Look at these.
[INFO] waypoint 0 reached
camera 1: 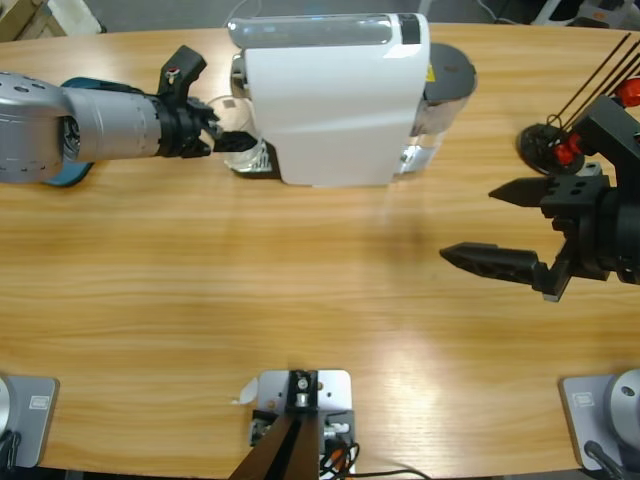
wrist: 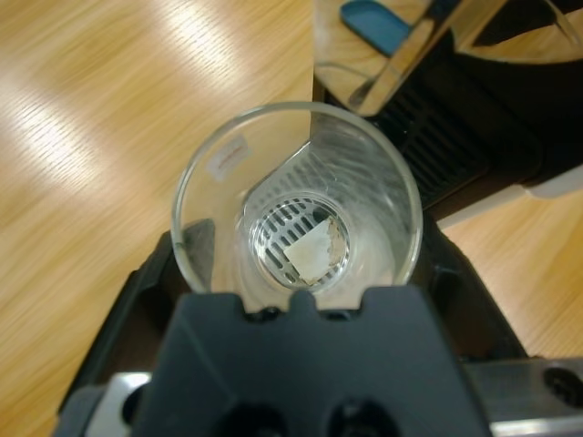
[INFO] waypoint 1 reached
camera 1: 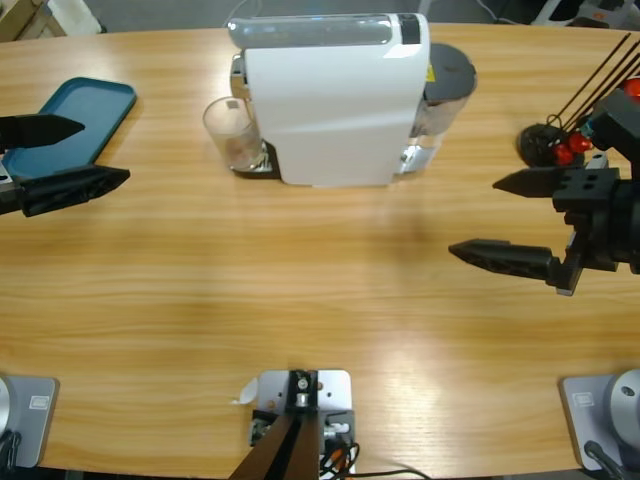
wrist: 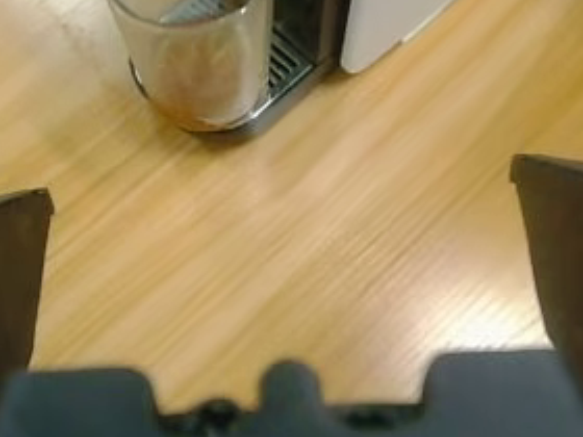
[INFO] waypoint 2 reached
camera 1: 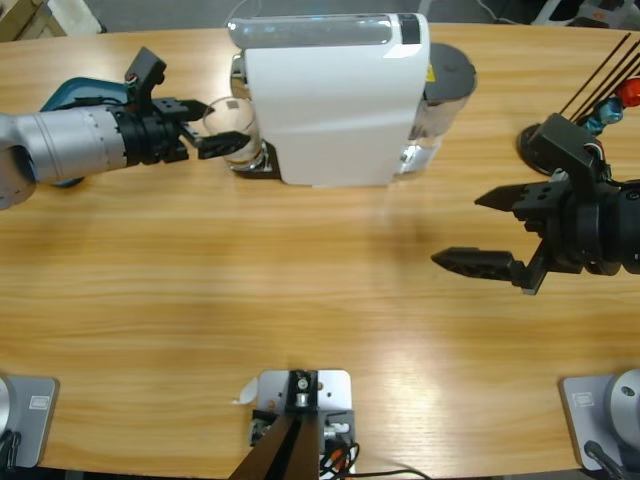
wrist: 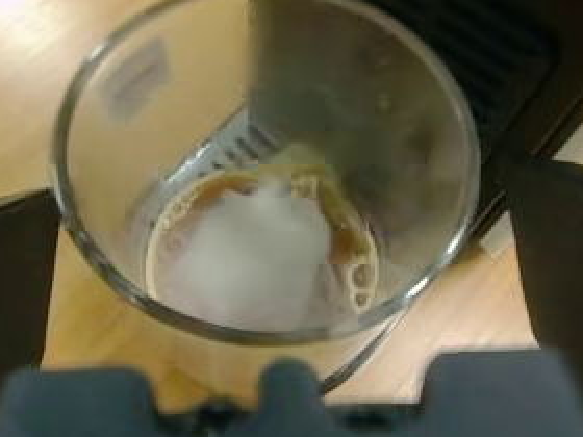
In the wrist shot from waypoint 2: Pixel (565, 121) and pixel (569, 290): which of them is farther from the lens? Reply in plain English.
I think pixel (565, 121).
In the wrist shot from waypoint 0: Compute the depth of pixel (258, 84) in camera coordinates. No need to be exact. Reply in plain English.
Somewhere near 0.21 metres.
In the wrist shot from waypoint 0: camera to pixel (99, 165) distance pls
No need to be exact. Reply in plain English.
Approximately 0.20 metres.
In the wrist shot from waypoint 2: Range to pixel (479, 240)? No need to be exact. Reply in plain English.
It's roughly 0.20 metres from the lens.
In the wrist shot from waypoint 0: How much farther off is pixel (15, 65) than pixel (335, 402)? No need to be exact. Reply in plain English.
0.18 metres, approximately.
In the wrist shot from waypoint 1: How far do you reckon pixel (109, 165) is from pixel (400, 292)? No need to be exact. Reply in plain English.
The distance is about 0.17 metres.
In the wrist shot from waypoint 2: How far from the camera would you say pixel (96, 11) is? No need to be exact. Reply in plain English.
Pixel (96, 11) sits about 0.25 metres away.
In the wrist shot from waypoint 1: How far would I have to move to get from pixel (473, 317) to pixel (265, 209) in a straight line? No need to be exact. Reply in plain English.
Close to 0.12 metres.
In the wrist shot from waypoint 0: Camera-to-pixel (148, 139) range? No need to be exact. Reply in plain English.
Pixel (148, 139) sits about 0.20 metres away.
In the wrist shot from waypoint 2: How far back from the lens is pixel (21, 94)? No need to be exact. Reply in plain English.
Close to 0.23 metres.
